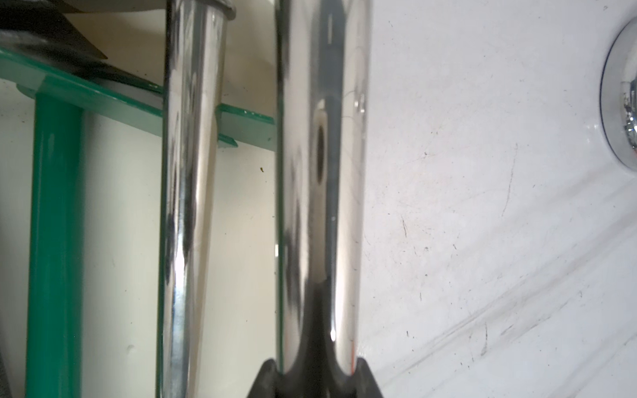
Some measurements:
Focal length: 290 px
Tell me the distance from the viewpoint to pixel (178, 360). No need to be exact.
I'd say 15 centimeters.
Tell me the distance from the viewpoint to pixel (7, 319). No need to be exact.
I'd say 17 centimeters.
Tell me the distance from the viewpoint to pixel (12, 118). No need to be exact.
I'd say 17 centimeters.
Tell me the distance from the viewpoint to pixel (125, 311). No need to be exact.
I'd say 19 centimeters.
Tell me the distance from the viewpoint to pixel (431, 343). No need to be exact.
I'd say 25 centimeters.
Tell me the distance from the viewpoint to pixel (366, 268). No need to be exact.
I'd say 23 centimeters.
